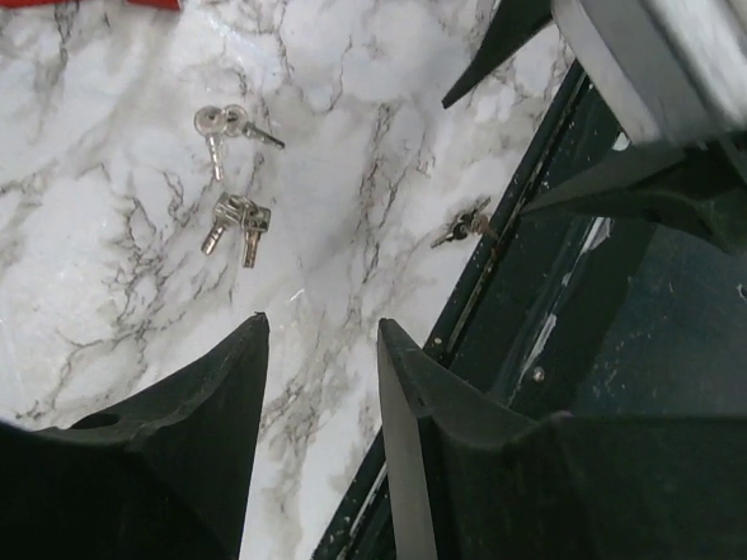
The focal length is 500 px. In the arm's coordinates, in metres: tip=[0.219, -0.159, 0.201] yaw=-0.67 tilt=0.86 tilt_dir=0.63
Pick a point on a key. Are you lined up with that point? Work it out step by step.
Key: at (208, 120)
Going straight down, the gripper lands at: (250, 282)
Gap right in the picture ≈ -0.025 m
Gap up in the picture ≈ 0.104 m
Picture right, in the arm's axes = (cos(yaw), sin(yaw)) = (cos(-0.67), sin(-0.67)) = (0.784, -0.621)
Picture up, in the arm's axes = (-sin(yaw), cos(yaw)) = (0.621, 0.784)
Move = gap right × picture right + gap up × picture up = -0.025 × (0.784, -0.621) + 0.104 × (0.621, 0.784) = (0.045, 0.097) m
Target = tip + move = (0.219, -0.159) + (0.045, 0.097) = (0.264, -0.062) m
Length of the move = √(0.045² + 0.097²) = 0.107 m
Lined up (within 0.02 m)? 0.107 ≥ 0.02, so no
